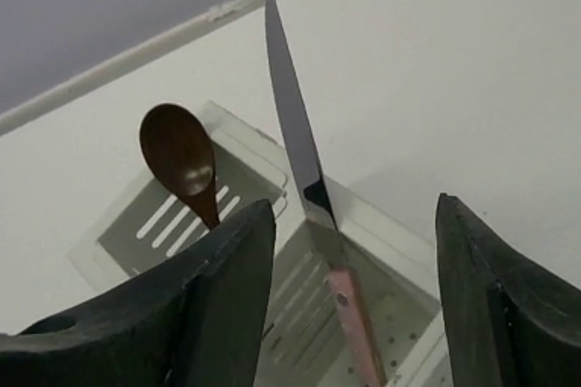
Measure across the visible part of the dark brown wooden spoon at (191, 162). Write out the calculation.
True span ~ 3.0 cm
Edge pixels: (159, 181), (212, 151)
Apparent span = sqrt((212 - 159)**2 + (181 - 151)**2) = 61 px
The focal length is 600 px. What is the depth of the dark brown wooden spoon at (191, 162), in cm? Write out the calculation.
Depth = focal length * true span / apparent span = 600 * 3.0 / 61 = 29.5 cm
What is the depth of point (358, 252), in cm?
25.2
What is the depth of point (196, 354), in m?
0.09
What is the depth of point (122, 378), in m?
0.06
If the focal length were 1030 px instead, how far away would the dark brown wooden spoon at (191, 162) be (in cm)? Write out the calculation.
Depth = focal length * true span / apparent span = 1030 * 3.0 / 61 = 50.7 cm
